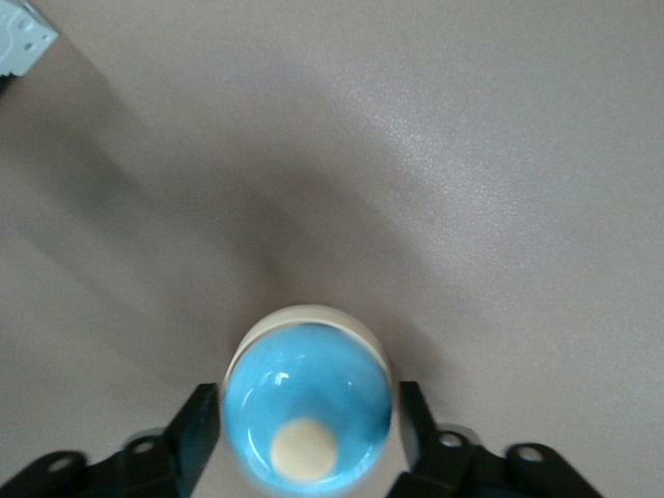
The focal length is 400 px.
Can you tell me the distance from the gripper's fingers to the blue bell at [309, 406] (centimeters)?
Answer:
4.8
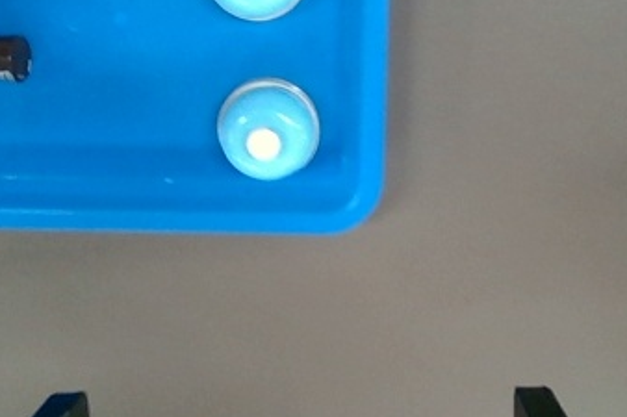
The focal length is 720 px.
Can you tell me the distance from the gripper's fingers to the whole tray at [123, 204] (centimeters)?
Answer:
33.1
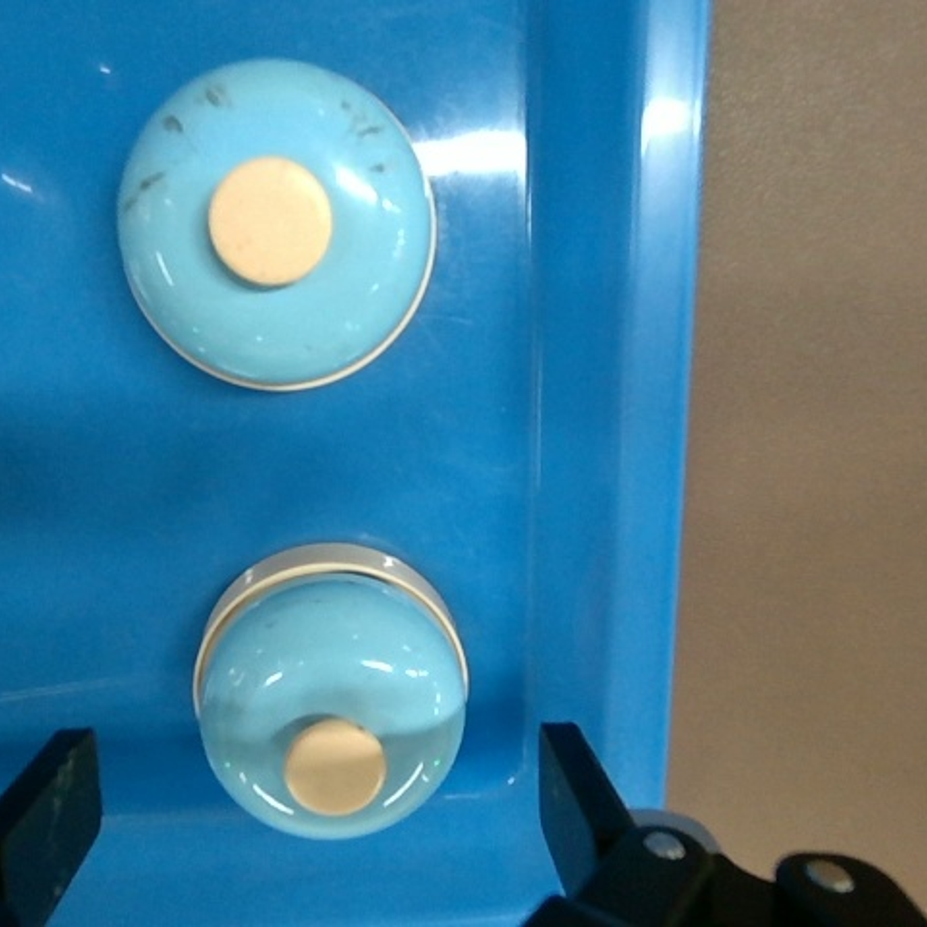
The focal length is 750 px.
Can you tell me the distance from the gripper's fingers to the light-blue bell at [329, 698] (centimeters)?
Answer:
2.1
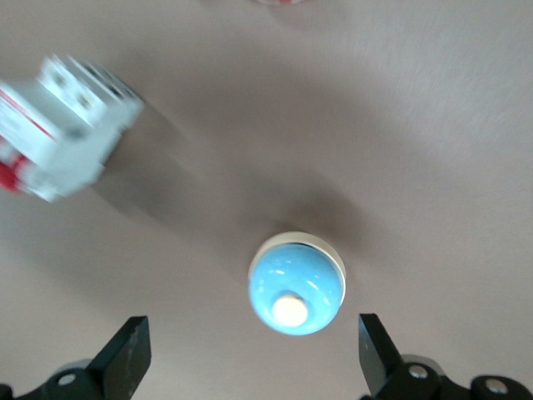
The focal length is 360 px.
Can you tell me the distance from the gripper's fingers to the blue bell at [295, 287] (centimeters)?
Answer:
4.6
